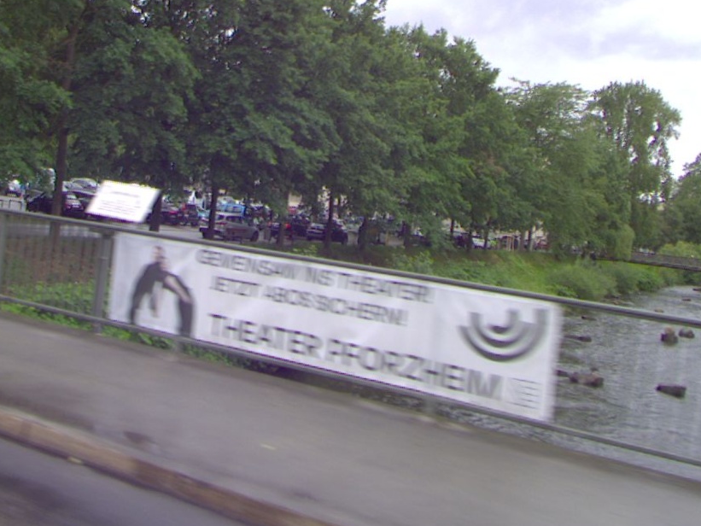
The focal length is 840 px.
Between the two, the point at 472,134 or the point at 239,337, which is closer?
the point at 239,337

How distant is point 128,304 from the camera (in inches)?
301

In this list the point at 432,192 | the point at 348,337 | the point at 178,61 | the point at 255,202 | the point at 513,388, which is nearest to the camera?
the point at 513,388

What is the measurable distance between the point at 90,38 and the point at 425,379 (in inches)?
1055

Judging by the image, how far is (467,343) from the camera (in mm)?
6294

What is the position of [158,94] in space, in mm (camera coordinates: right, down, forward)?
(-6036, -5100, 25821)

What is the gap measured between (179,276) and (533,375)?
3.09 m

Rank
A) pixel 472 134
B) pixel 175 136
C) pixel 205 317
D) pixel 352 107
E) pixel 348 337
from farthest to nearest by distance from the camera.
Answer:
pixel 472 134 → pixel 352 107 → pixel 175 136 → pixel 205 317 → pixel 348 337

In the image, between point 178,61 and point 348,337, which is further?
point 178,61

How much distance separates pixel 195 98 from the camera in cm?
2844

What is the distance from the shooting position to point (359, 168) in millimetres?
42208

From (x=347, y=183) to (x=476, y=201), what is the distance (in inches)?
913

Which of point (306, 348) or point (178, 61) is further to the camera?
point (178, 61)

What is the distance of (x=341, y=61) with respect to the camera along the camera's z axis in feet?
112

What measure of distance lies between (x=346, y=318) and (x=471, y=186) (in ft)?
174

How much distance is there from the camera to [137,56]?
29.2 m

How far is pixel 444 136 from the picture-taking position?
53332 millimetres

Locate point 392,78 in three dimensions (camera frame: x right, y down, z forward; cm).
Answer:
(221, -951, 4505)

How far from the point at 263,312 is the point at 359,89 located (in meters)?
32.1

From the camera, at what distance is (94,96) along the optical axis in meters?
25.9

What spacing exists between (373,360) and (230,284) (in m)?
1.41

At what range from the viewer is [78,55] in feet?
93.3

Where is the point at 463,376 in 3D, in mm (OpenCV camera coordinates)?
(799, 786, 6282)
